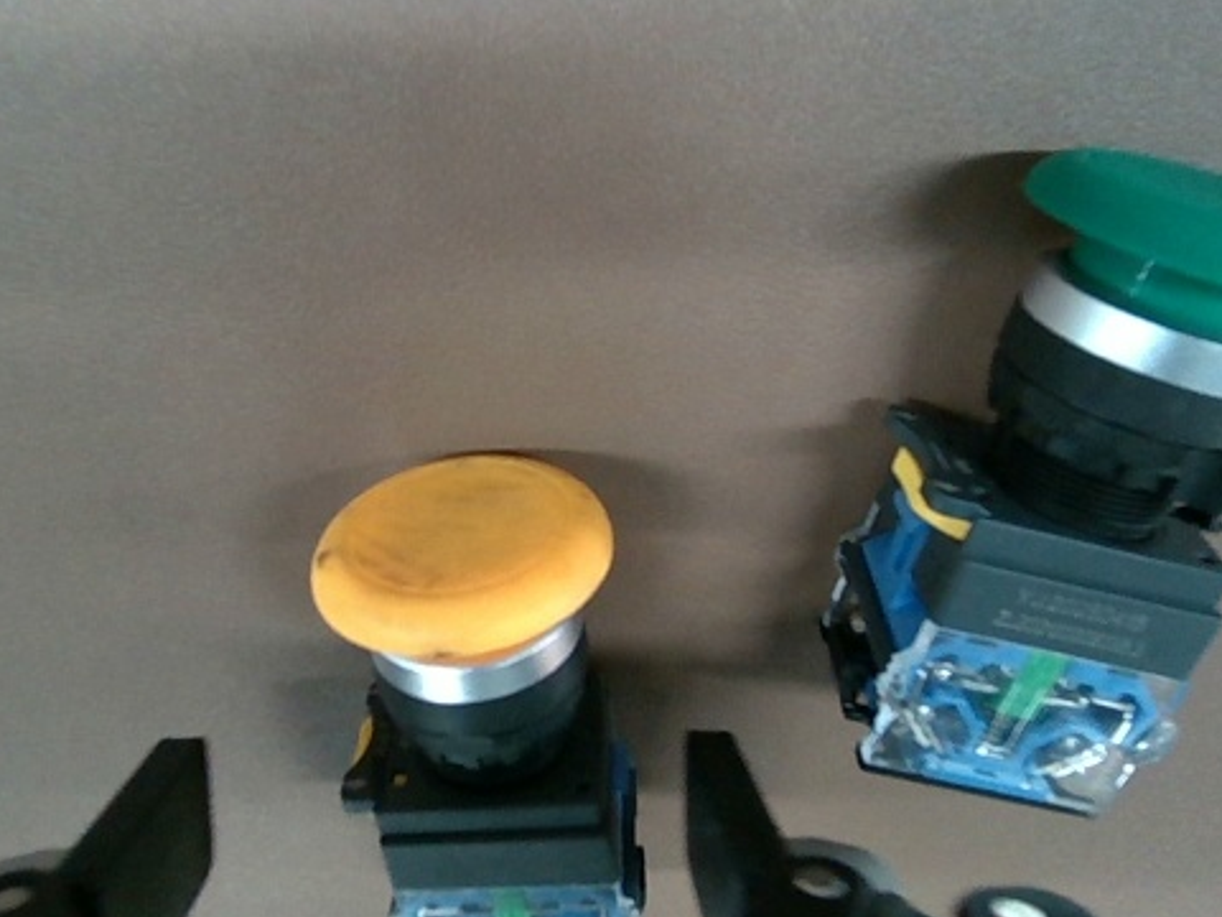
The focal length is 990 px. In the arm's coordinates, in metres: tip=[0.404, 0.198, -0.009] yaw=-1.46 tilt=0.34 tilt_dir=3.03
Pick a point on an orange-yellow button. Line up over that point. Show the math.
Orange-yellow button: at (467, 554)
Where the gripper would land: (450, 771)
Offset right in the image: about 0.007 m
Offset up in the image: about 0.057 m
Image right, in the arm's axes = (cos(yaw), sin(yaw)) = (cos(-1.46), sin(-1.46)) = (0.111, -0.994)
Image up, in the arm's axes = (-sin(yaw), cos(yaw)) = (0.994, 0.111)
Move = offset right * image right + offset up * image up = 0.007 * (0.111, -0.994) + 0.057 * (0.994, 0.111) = (0.057, -0.001) m
Goal = tip + move = (0.404, 0.198) + (0.057, -0.001) = (0.461, 0.197) m
Distance to move = sqrt(0.057^2 + (-0.001)^2) = 0.057 m
Lined up already (within 0.02 m)? 0.057 >= 0.02, so no
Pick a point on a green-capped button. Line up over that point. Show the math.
Green-capped button: at (1207, 253)
Where the gripper would land: (450, 771)
Offset right in the image: about 0.082 m
Offset up in the image: about 0.097 m
Image right, in the arm's axes = (cos(yaw), sin(yaw)) = (cos(-1.46), sin(-1.46)) = (0.111, -0.994)
Image up, in the arm's axes = (-sin(yaw), cos(yaw)) = (0.994, 0.111)
Move = offset right * image right + offset up * image up = 0.082 * (0.111, -0.994) + 0.097 * (0.994, 0.111) = (0.106, -0.071) m
Goal = tip + move = (0.404, 0.198) + (0.106, -0.071) = (0.510, 0.127) m
Distance to move = sqrt(0.106^2 + (-0.071)^2) = 0.128 m
Lined up already (within 0.02 m)? 0.128 >= 0.02, so no
